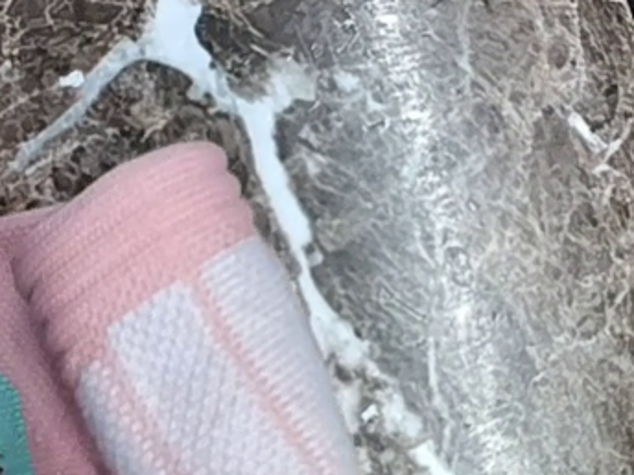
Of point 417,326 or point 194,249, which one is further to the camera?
point 417,326

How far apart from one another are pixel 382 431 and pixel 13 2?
0.122 meters

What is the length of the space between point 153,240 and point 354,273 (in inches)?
2.23

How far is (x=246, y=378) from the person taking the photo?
7.7 cm

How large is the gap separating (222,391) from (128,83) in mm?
75

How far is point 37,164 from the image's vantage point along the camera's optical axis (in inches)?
4.76

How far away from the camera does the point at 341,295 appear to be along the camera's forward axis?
0.128 metres

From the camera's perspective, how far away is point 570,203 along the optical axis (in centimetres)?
13.6

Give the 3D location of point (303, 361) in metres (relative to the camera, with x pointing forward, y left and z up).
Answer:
(0.080, 0.002, -0.016)

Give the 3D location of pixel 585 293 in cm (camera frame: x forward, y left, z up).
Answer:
(13.5, -6.1, -1.3)

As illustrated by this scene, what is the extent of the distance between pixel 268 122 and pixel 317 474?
0.246 feet

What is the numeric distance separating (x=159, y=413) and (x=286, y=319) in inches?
0.81

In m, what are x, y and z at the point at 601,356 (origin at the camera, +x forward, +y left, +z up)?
(0.135, -0.066, -0.028)

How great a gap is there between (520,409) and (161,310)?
0.291 ft

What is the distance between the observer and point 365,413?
0.417ft

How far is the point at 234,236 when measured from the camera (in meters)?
0.082

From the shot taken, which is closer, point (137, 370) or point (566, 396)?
point (137, 370)

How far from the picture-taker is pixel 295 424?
7.7 centimetres

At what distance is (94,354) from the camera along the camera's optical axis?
0.258 feet

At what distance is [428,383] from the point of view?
129mm
